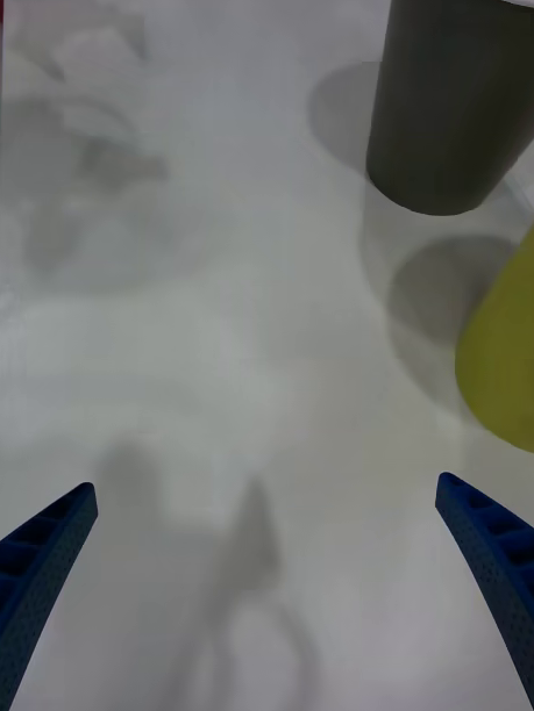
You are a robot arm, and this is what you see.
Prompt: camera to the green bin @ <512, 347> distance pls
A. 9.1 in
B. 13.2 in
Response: B

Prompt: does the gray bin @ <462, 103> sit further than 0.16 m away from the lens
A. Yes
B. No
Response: A

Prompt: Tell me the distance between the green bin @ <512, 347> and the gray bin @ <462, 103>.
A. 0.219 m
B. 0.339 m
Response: A

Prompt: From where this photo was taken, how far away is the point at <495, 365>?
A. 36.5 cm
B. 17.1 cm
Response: A

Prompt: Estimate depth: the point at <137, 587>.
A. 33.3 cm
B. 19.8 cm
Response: A

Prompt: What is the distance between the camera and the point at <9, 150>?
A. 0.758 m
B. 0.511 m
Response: B

